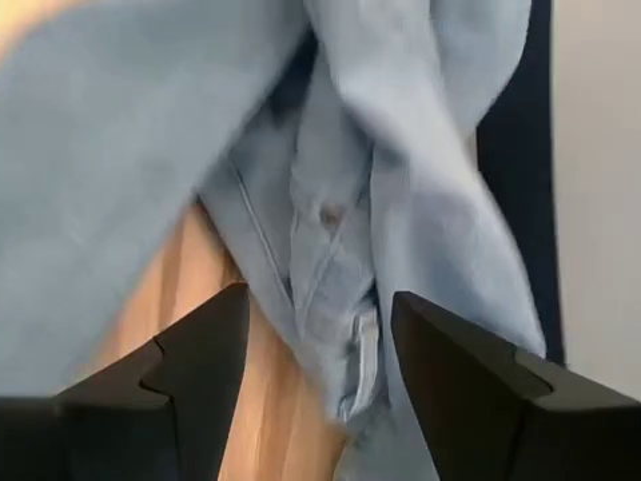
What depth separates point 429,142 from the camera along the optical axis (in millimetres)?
182

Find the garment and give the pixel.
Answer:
[322, 254]

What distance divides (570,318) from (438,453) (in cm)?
25.5

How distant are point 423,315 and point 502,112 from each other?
12.25 inches

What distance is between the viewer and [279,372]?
262mm

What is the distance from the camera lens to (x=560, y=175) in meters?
0.310

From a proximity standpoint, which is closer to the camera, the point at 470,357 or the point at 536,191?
the point at 470,357

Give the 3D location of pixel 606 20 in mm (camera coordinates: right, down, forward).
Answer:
(186, -143, 298)

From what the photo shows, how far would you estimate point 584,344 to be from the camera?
0.955ft

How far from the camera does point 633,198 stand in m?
0.271

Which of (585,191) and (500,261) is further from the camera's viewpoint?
(585,191)

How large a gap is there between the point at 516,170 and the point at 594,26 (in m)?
0.103

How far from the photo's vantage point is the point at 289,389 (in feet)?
0.872

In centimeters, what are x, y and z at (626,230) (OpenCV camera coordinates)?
(18.1, -0.6, 27.2)

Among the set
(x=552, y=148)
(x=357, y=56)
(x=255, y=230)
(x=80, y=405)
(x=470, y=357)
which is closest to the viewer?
(x=80, y=405)

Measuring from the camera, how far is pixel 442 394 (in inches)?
3.25

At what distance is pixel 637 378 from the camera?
0.268m

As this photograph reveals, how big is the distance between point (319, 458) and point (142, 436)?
26.2 centimetres
